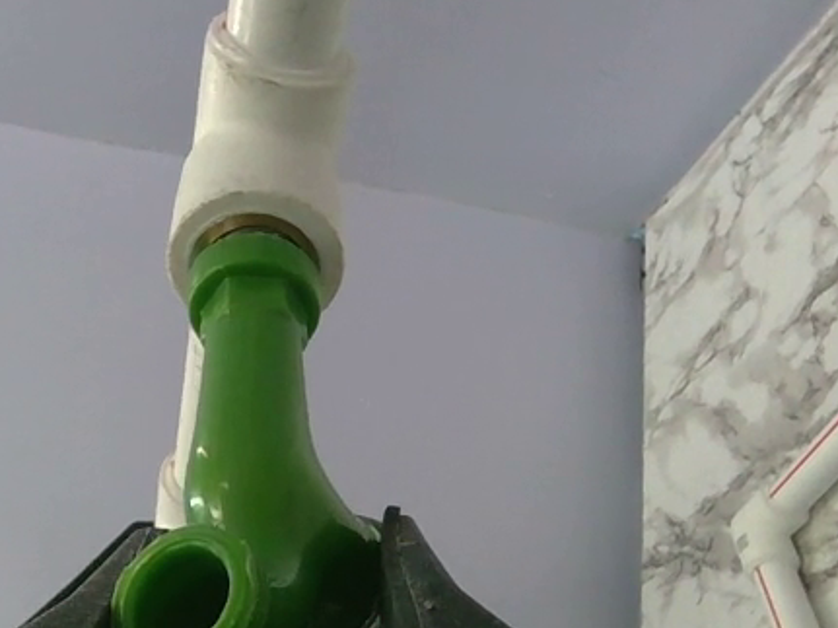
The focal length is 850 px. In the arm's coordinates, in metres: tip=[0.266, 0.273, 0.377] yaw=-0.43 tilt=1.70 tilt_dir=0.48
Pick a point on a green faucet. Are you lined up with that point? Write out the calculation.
Green faucet: pixel (247, 452)
Going straight down, the gripper lands: right of the image
Error right in the image ≈ 0.018 m, ignoring height (the point only appears left of the landing spot because of the viewpoint)
Error up in the image ≈ -0.013 m
Image right, in the arm's axes = (cos(yaw), sin(yaw)) = (cos(-0.43), sin(-0.43)) = (0.909, -0.417)
Image up, in the arm's axes = (-sin(yaw), cos(yaw)) = (0.417, 0.909)
Move = error right × image right + error up × image up = 0.018 × (0.909, -0.417) + (-0.013) × (0.417, 0.909) = (0.011, -0.019) m
Goal = tip + move = (0.266, 0.273) + (0.011, -0.019) = (0.277, 0.254) m
Length of the move = √(0.011² + (-0.019)²) = 0.022 m
Lined up (within 0.02 m)? 0.022 ≥ 0.02, so no
